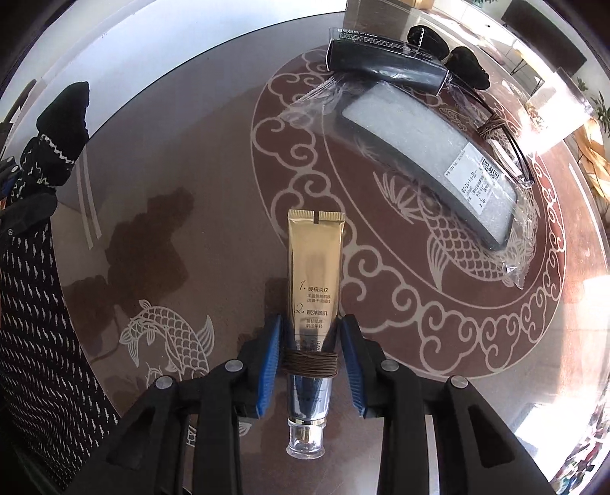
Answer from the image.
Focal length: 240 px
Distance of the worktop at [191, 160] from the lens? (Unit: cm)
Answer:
14.1 cm.
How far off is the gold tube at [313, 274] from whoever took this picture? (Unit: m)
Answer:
0.114 m.
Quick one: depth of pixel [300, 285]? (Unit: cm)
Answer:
11.3 cm.
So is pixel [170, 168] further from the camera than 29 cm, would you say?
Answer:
No.
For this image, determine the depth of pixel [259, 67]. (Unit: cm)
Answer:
15.8 cm.
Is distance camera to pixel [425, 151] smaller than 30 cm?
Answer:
Yes.
